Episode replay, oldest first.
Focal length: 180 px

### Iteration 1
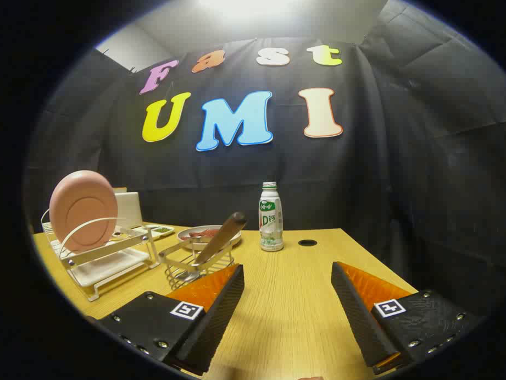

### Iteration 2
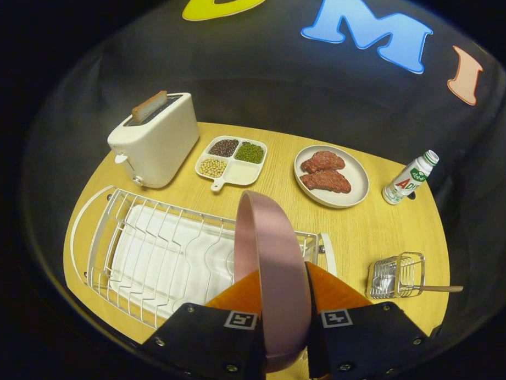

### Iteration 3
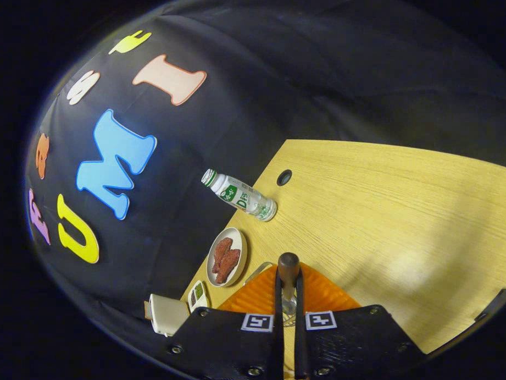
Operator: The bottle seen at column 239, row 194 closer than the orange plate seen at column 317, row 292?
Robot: no
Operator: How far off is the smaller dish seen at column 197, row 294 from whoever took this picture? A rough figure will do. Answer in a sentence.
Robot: The smaller dish seen at column 197, row 294 appears at a camera distance of 48 cm.
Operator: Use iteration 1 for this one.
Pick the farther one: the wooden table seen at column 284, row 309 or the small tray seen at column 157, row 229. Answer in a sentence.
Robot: Measured from the camera, the farther of the wooden table seen at column 284, row 309 and the small tray seen at column 157, row 229 is the small tray.
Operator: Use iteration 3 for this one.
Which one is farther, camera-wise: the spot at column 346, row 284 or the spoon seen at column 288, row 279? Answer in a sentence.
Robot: Of the spot at column 346, row 284 and the spoon seen at column 288, row 279, the camera is farther from the spot at column 346, row 284.
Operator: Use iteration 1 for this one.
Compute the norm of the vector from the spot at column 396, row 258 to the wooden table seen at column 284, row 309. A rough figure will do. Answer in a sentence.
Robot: The segment joining the spot at column 396, row 258 and the wooden table seen at column 284, row 309 has a length of 56 cm.
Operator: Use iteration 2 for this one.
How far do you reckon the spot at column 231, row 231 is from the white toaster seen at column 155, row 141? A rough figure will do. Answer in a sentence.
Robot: The direct distance between the spot at column 231, row 231 and the white toaster seen at column 155, row 141 works out to 24 cm.
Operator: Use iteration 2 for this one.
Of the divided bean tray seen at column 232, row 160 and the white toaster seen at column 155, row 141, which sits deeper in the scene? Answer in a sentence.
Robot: Of the divided bean tray seen at column 232, row 160 and the white toaster seen at column 155, row 141, the one farther from the camera is the divided bean tray.
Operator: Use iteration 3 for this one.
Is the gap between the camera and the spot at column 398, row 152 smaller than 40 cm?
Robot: yes
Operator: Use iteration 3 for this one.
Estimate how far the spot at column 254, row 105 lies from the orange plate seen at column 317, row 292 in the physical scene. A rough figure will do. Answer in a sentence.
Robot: The orange plate seen at column 317, row 292 and the spot at column 254, row 105 sit about 66 cm from each other.
